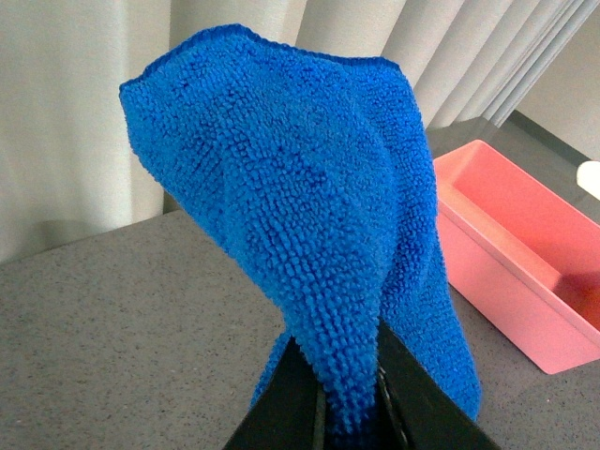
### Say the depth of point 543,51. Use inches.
35.2in from the camera.

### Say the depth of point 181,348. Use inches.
14.7in from the camera.

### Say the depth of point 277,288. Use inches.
2.9in from the camera.

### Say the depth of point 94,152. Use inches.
14.4in from the camera.

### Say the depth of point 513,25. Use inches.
28.9in from the camera.

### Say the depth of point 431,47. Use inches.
23.4in from the camera.

